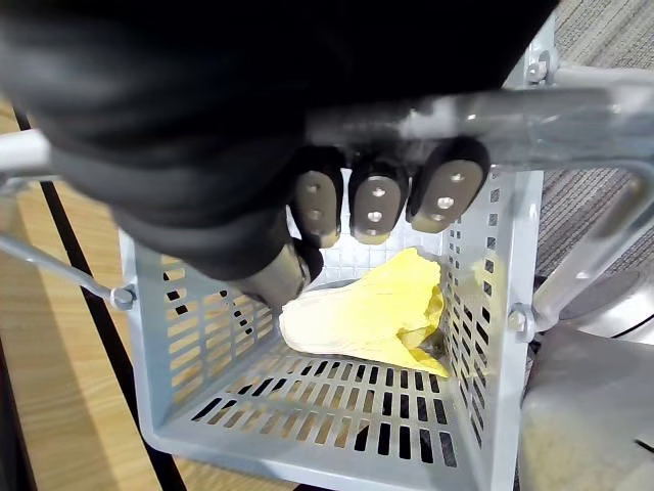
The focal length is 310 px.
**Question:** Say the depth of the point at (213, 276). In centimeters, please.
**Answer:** Approximately 8.4 cm.

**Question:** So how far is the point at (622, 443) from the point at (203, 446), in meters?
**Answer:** That's roughly 0.256 m.

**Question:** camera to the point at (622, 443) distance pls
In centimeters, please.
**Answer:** I'd estimate 8.3 cm.

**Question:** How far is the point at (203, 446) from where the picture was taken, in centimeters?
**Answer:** The point at (203, 446) sits about 24.3 cm away.

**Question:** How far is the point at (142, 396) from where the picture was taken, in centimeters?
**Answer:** 25.1 cm or so.

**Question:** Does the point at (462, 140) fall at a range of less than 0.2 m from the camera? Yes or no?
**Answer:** yes

